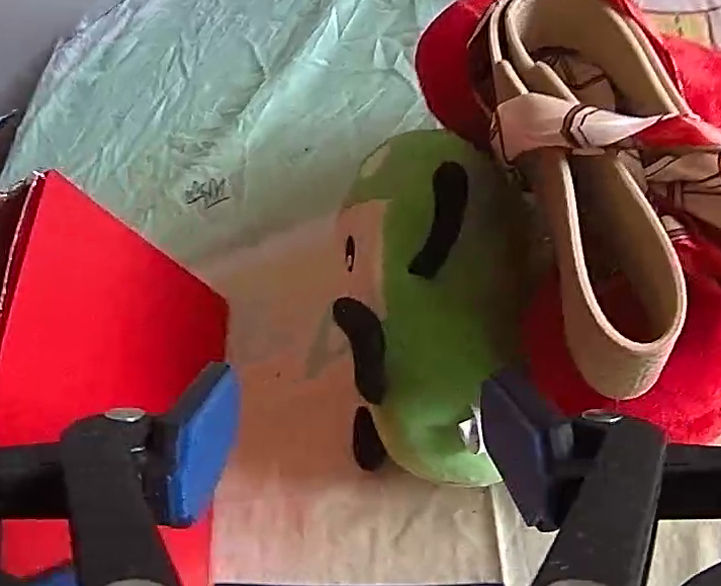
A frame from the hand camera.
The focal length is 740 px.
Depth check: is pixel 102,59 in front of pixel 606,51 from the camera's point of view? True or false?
false

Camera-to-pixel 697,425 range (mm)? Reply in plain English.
In this image, the depth of pixel 697,425 is roughly 207 mm.

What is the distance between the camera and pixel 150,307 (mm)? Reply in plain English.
Pixel 150,307 sits 330 mm from the camera.

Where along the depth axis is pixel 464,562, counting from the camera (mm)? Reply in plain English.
Pixel 464,562 lies at roughly 259 mm from the camera.

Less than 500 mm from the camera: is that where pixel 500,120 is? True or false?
true

